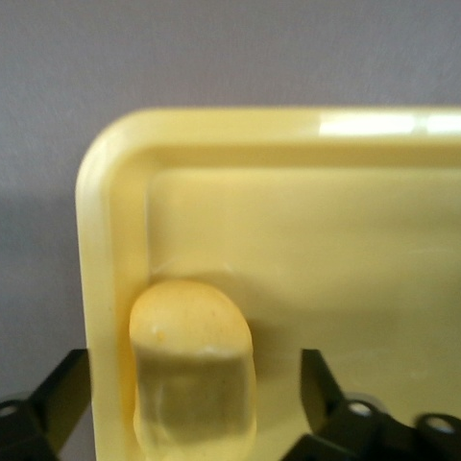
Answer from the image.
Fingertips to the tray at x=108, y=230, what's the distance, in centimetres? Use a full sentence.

The separation between the fingertips and the tray at x=108, y=230 measures 7.9 centimetres.

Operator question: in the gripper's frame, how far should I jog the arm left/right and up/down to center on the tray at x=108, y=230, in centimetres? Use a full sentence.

The alignment correction needed for the tray at x=108, y=230 in the tool frame is 4.3 centimetres left and 6.2 centimetres up.

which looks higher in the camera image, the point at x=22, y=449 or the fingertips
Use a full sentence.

In the camera image, the fingertips appear higher than the point at x=22, y=449.

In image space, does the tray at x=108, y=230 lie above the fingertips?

Yes.

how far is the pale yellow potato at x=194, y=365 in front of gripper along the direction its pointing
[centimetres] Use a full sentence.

The along-axis distance from the fingertips to the pale yellow potato at x=194, y=365 works out to 0.5 centimetres.

